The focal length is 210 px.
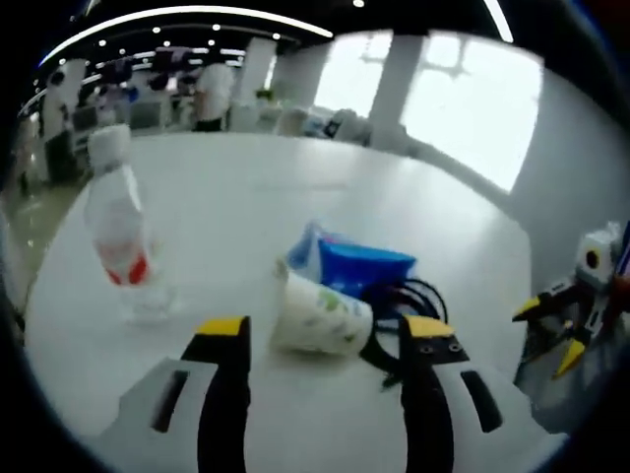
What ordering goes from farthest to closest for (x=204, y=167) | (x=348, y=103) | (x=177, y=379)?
(x=348, y=103)
(x=204, y=167)
(x=177, y=379)

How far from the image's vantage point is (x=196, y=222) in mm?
277

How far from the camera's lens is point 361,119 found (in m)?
2.21

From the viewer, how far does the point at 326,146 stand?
3.210 ft

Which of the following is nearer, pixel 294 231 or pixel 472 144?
pixel 294 231

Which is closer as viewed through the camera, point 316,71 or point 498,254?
point 498,254

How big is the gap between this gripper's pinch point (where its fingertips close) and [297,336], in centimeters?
3.2

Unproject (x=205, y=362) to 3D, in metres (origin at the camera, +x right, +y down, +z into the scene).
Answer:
(-0.048, 0.053, 0.063)

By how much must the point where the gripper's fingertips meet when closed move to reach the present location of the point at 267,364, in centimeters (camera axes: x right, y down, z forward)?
(-4.6, 6.5, 2.8)

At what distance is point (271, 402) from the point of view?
0.406ft

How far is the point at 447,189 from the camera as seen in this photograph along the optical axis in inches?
39.52

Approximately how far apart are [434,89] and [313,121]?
1789 millimetres

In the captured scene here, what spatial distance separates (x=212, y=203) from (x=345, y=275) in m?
0.26

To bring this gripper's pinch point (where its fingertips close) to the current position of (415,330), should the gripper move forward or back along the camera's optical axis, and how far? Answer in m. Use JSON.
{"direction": "back", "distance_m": 0.042}

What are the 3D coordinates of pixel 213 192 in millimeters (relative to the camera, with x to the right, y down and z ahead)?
(-212, -75, 359)

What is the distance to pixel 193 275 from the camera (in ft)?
0.67

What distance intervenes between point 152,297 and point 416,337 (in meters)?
0.24

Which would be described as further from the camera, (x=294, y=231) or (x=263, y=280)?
(x=294, y=231)

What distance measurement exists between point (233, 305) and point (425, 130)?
9.341 ft

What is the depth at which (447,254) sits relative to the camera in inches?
15.85

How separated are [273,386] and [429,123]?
2902mm

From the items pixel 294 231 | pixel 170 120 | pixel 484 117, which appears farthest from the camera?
pixel 484 117

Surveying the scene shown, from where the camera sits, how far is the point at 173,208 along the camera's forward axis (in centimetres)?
28.6

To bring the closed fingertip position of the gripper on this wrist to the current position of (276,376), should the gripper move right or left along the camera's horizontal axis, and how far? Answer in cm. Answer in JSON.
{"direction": "left", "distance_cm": 3.8}

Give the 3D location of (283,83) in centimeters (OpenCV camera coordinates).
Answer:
(-103.2, -390.3, 443.9)

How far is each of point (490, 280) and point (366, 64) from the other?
3.82 meters

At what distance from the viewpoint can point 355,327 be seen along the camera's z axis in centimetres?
15.5
